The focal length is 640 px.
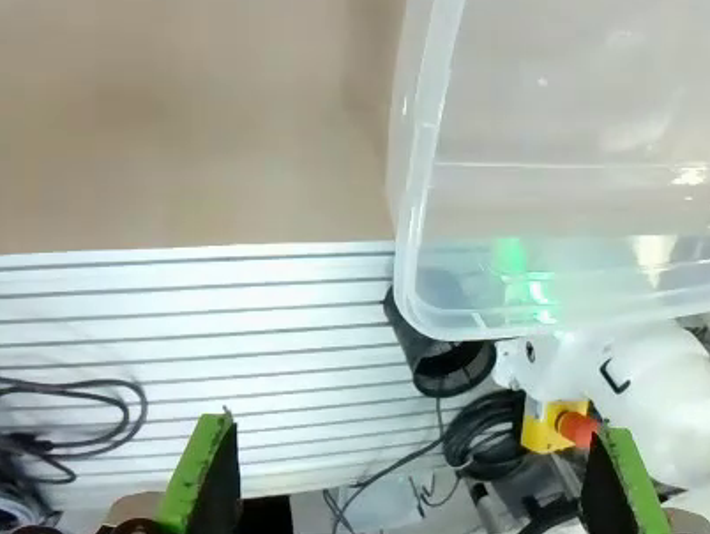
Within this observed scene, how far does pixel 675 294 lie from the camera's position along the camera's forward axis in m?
0.383

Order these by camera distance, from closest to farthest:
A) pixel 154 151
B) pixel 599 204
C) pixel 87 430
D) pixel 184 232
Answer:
pixel 154 151
pixel 184 232
pixel 599 204
pixel 87 430

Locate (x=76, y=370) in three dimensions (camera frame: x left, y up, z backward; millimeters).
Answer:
(278, -102, -593)

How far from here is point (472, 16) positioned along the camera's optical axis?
1.069 feet

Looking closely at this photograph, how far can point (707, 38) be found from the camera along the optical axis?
362mm

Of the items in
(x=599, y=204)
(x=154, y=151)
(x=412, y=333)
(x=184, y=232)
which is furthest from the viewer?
(x=412, y=333)

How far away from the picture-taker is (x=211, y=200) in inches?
14.17

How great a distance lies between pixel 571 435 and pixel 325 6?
0.584 meters

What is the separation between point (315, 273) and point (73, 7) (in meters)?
0.364

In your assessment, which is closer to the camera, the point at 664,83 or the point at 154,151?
the point at 154,151

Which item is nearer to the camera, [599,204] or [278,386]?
[599,204]

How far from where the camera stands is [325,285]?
61.0 centimetres

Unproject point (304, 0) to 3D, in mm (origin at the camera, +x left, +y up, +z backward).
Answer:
(26, 133, -302)

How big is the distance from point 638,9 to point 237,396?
53.0 centimetres

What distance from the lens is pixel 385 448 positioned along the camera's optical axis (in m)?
0.774

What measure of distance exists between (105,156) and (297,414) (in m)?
0.446

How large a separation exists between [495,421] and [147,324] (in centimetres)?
43.7

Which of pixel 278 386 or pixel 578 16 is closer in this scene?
pixel 578 16

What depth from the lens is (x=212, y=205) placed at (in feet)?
1.187

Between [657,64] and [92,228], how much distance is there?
14.32 inches

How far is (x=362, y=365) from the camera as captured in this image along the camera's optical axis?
2.241 feet

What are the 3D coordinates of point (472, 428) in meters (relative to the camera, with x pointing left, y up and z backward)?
(-0.146, -0.201, -0.772)

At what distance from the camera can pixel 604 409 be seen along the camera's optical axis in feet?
1.716
